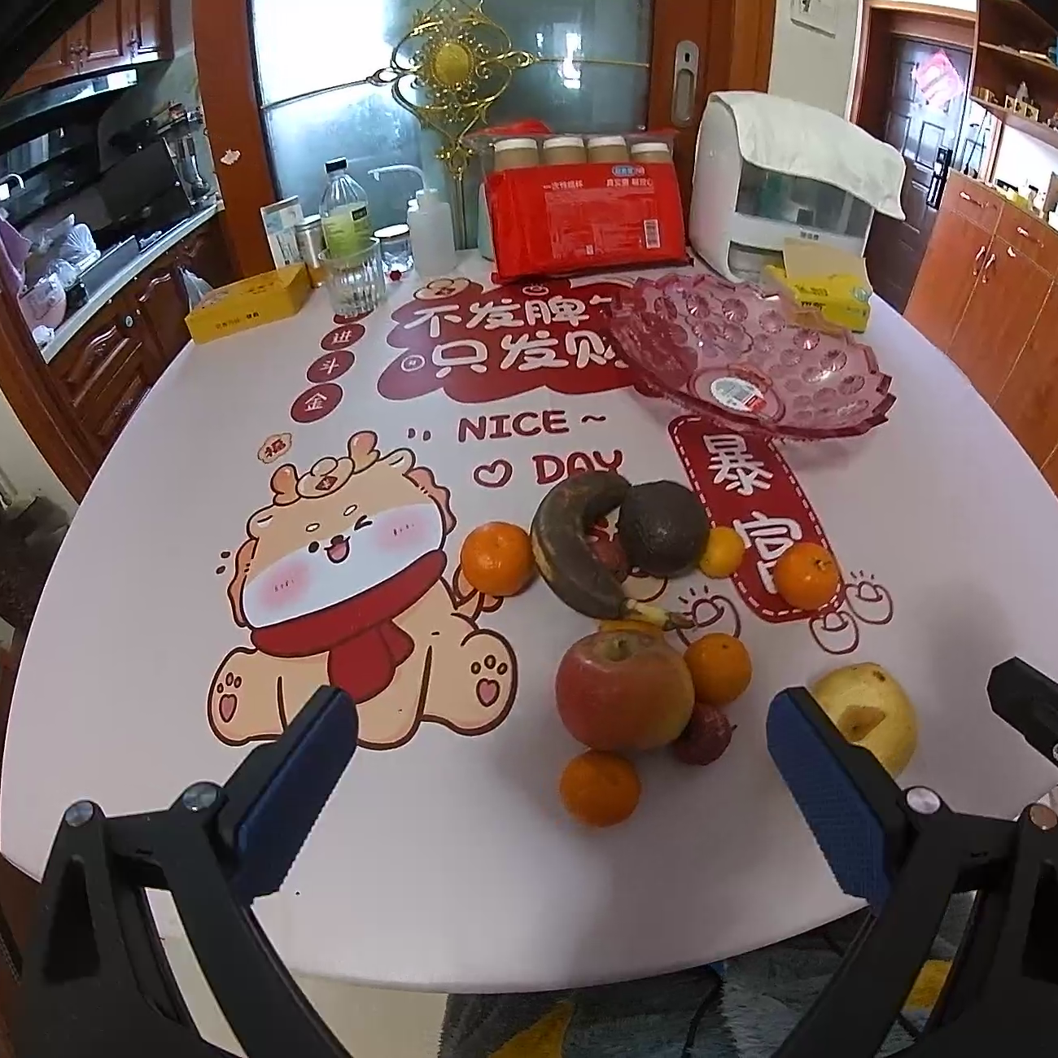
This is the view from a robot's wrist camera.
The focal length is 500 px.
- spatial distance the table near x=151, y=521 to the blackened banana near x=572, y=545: 39 cm
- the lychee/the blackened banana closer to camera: the lychee
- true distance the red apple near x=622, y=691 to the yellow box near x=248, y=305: 70 cm
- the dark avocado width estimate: 6 cm
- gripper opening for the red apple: 7 cm
